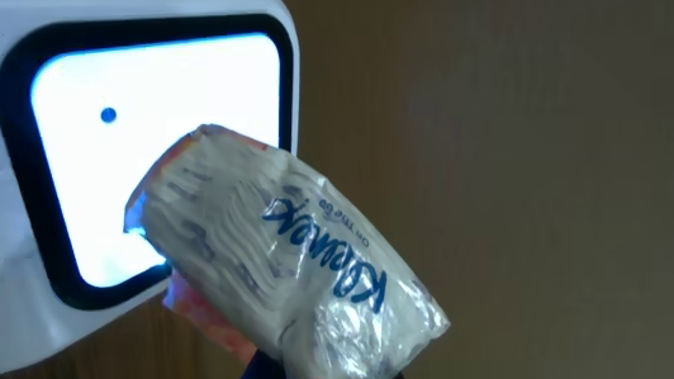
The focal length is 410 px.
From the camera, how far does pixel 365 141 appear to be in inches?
8.03

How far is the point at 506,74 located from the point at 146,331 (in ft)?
0.786

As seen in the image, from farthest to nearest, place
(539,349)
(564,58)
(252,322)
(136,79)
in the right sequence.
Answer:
(539,349) → (564,58) → (136,79) → (252,322)

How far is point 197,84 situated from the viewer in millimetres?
115

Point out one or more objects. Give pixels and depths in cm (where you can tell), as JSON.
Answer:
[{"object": "white boxy scanner", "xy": [113, 31], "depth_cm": 9.2}, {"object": "clear crinkly plastic tissue pack", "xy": [290, 259]}]

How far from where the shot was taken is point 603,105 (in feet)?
0.548

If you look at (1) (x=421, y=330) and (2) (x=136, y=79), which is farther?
(2) (x=136, y=79)

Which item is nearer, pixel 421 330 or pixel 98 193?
pixel 421 330

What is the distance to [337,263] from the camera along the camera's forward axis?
0.076 m

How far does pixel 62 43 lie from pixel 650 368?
0.273 meters

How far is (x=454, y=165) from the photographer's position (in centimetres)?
19.5

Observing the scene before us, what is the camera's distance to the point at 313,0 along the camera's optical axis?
184 mm

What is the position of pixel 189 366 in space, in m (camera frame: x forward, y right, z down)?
(0.298, -0.108, 0.129)

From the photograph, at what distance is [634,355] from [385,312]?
0.655ft

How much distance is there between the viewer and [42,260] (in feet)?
0.310

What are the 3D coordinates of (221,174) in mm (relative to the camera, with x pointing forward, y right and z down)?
(80, -23, -3)

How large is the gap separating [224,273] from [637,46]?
0.560 ft

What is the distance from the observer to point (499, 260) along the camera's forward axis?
20.8cm
